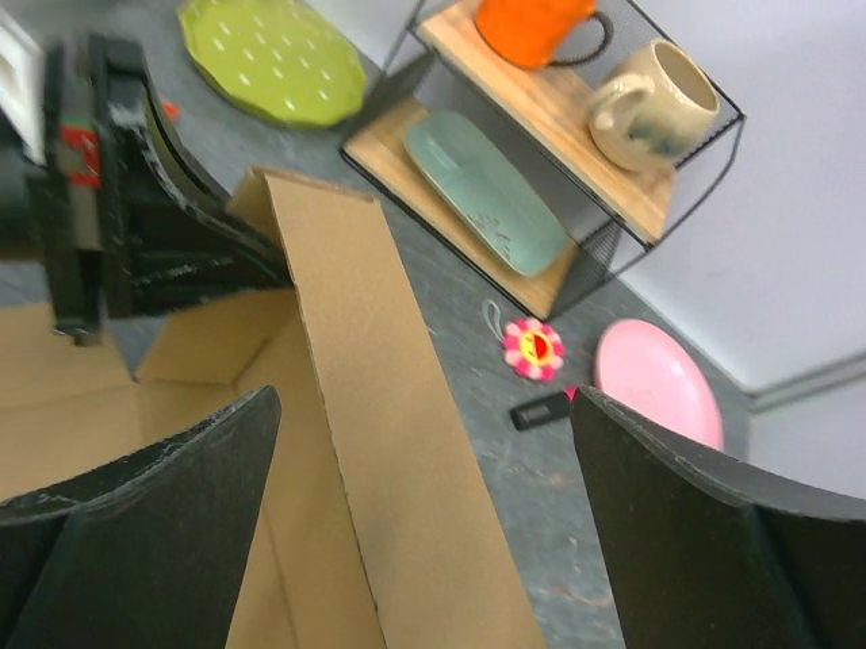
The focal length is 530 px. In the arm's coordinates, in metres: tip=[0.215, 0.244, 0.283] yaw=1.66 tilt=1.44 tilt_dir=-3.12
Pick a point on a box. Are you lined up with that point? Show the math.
Box: at (380, 550)
Where the gripper would land if lowered vertically: (372, 440)
Offset right in the picture ≈ 0.004 m
Offset up in the picture ≈ -0.034 m
Picture right, in the arm's axes = (cos(yaw), sin(yaw)) = (cos(1.66), sin(1.66)) = (-0.089, 0.996)
Picture up, in the arm's axes = (-sin(yaw), cos(yaw)) = (-0.996, -0.089)
Move = offset right × picture right + offset up × picture up = 0.004 × (-0.089, 0.996) + (-0.034) × (-0.996, -0.089) = (0.034, 0.007) m
Goal = tip + move = (0.215, 0.244) + (0.034, 0.007) = (0.249, 0.251) m
Distance to move = √(0.034² + 0.007²) = 0.035 m
Lined up (within 0.02 m)? 0.035 ≥ 0.02, so no
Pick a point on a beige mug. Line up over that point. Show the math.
Beige mug: at (654, 108)
Where the gripper would land if lowered vertically: (372, 440)
Offset right in the picture ≈ 0.229 m
Offset up in the picture ≈ 0.321 m
Picture right, in the arm's axes = (cos(yaw), sin(yaw)) = (cos(1.66), sin(1.66)) = (-0.089, 0.996)
Picture up, in the arm's axes = (-sin(yaw), cos(yaw)) = (-0.996, -0.089)
Move = offset right × picture right + offset up × picture up = 0.229 × (-0.089, 0.996) + 0.321 × (-0.996, -0.089) = (-0.340, 0.200) m
Goal = tip + move = (0.215, 0.244) + (-0.340, 0.200) = (-0.125, 0.444) m
Distance to move = √((-0.340)² + 0.200²) = 0.394 m
Lined up already (within 0.02 m)? 0.394 ≥ 0.02, so no
